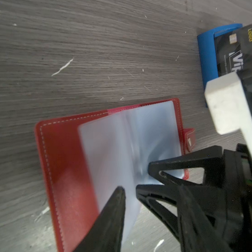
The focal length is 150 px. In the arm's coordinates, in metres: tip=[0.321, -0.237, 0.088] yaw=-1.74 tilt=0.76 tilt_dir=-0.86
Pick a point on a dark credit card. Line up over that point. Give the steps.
Dark credit card: at (235, 47)
Where the gripper would land: (110, 171)
Gap right in the image ≈ 0.159 m
Gap up in the image ≈ 0.142 m
Image right, in the arm's axes = (cos(yaw), sin(yaw)) = (cos(-1.74), sin(-1.74)) = (-0.168, -0.986)
Image up, in the arm's axes = (-sin(yaw), cos(yaw)) = (0.986, -0.168)
Move = gap right × image right + gap up × image up = 0.159 × (-0.168, -0.986) + 0.142 × (0.986, -0.168) = (0.113, -0.181) m
Goal = tip + move = (0.321, -0.237) + (0.113, -0.181) = (0.434, -0.418) m
Length of the move = √(0.113² + (-0.181)²) = 0.213 m
Lined up already (within 0.02 m)? 0.213 ≥ 0.02, so no
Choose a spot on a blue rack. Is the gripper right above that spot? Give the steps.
Blue rack: at (206, 56)
Where the gripper would land: (110, 171)
Gap right in the image ≈ 0.137 m
Gap up in the image ≈ 0.136 m
Image right, in the arm's axes = (cos(yaw), sin(yaw)) = (cos(-1.74), sin(-1.74)) = (-0.168, -0.986)
Image up, in the arm's axes = (-sin(yaw), cos(yaw)) = (0.986, -0.168)
Move = gap right × image right + gap up × image up = 0.137 × (-0.168, -0.986) + 0.136 × (0.986, -0.168) = (0.111, -0.158) m
Goal = tip + move = (0.321, -0.237) + (0.111, -0.158) = (0.432, -0.395) m
Length of the move = √(0.111² + (-0.158)²) = 0.193 m
Lined up (within 0.02 m)? 0.193 ≥ 0.02, so no
